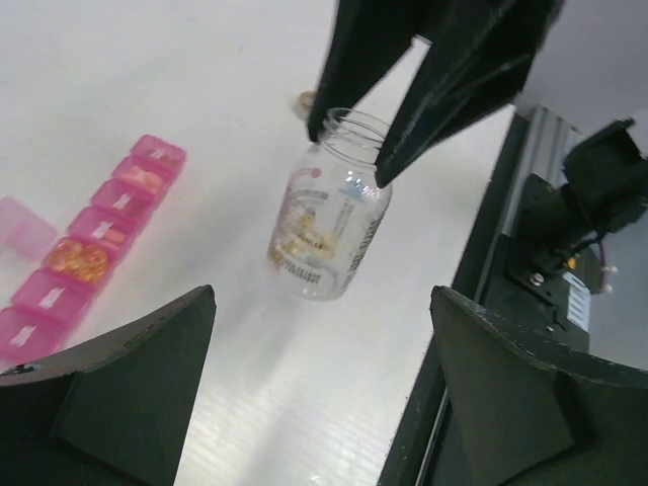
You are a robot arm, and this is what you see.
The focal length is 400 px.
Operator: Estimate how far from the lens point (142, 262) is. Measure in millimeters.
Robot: 302 mm
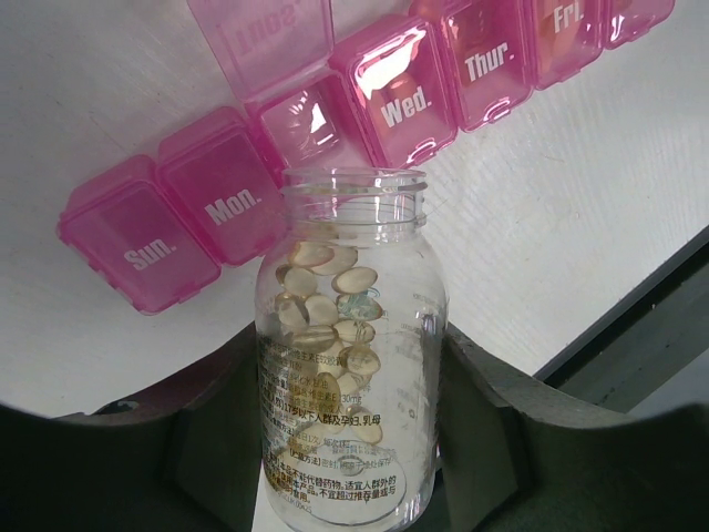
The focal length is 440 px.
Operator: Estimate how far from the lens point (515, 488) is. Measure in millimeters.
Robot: 65 mm
